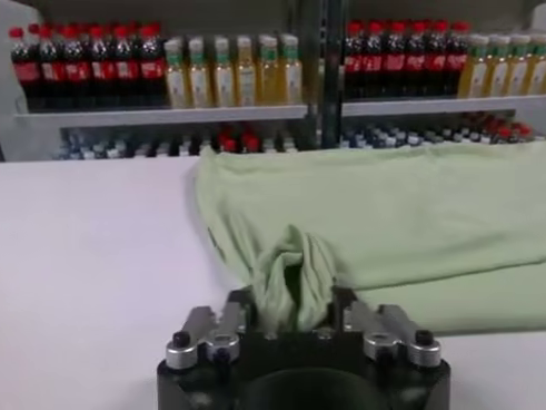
<question>What distance is pixel (47,146) from the camera at in metres?</question>
<answer>It's roughly 1.273 meters from the lens.</answer>
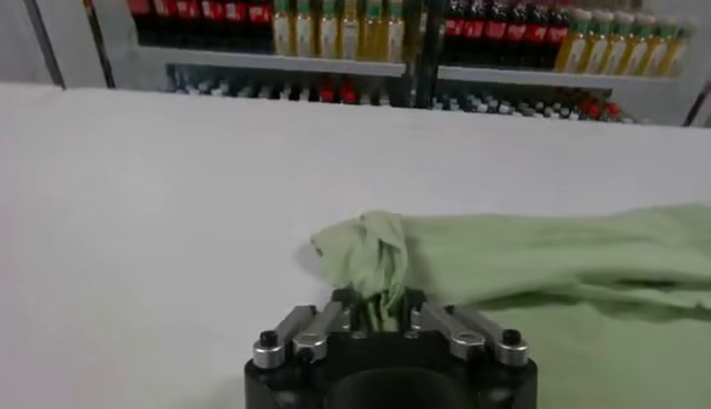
<question>What distance is pixel (509,57) from the camera at in metres?</question>
<answer>It's roughly 1.267 meters from the lens.</answer>
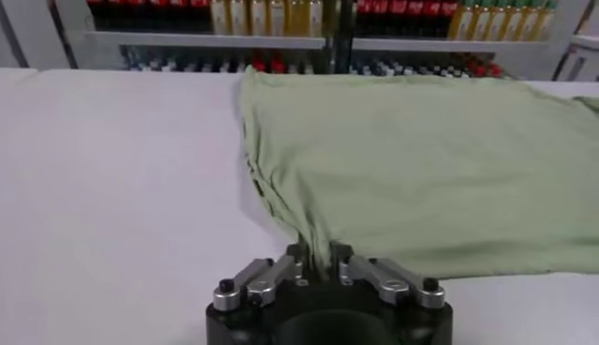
<question>What distance is pixel (111,34) from the camera at in metres?</question>
<answer>It's roughly 1.130 meters from the lens.</answer>
